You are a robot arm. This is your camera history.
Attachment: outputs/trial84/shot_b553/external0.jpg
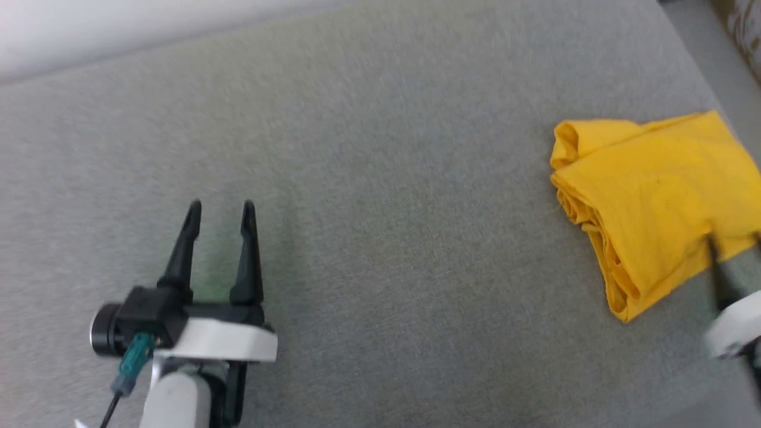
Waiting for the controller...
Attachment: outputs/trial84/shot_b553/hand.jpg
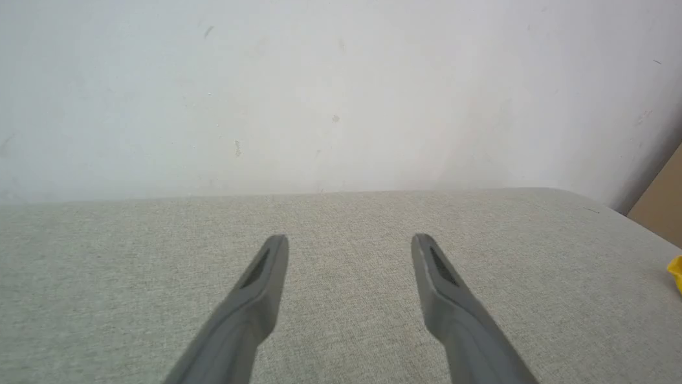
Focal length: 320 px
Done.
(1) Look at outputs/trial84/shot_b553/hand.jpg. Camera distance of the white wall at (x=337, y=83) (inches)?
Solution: ~16.4 inches.
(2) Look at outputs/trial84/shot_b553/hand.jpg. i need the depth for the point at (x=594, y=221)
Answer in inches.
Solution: ~15.4 inches.
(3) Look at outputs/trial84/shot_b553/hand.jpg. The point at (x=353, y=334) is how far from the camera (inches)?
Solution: ~7.0 inches.
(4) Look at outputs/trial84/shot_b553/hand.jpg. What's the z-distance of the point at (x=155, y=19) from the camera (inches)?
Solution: ~12.7 inches.
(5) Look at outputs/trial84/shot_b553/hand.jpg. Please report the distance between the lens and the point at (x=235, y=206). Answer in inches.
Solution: ~11.7 inches.
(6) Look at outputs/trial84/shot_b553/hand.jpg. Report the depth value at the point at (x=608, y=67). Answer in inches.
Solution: ~22.7 inches.
